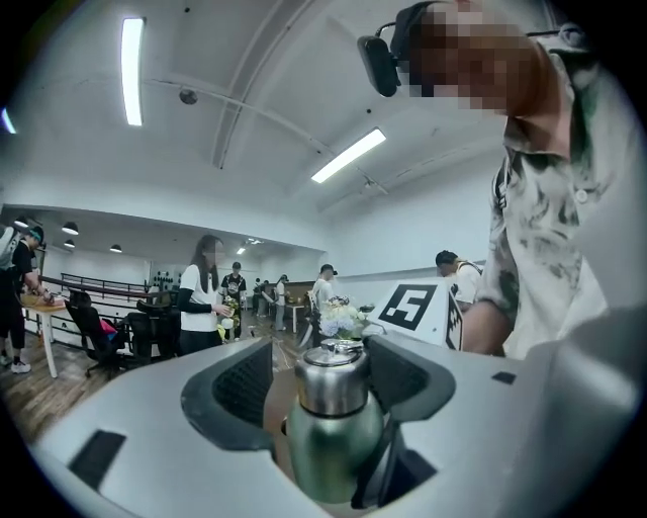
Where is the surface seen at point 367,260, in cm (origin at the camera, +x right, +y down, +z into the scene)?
(100.1, 0.6, 343.1)

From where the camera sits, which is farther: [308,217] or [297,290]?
[297,290]

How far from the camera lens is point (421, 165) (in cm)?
214.3

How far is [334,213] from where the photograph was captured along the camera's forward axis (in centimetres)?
433.1

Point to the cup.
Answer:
(334,446)

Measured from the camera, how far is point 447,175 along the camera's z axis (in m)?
2.150

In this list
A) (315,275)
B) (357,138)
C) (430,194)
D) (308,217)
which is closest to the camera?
(357,138)

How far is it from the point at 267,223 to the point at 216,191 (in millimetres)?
1236

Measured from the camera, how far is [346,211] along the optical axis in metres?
4.003

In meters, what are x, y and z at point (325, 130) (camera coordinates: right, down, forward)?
(0.018, -2.040, 1.967)

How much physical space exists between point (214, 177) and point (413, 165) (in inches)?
153.11

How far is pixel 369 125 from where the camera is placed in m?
1.817

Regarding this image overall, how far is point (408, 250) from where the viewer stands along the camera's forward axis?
2742mm

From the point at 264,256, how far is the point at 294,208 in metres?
2.597

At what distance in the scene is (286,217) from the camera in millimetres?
3518

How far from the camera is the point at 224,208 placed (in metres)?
2.626

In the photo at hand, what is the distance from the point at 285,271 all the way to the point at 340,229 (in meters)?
2.639

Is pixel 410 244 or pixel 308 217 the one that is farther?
pixel 308 217
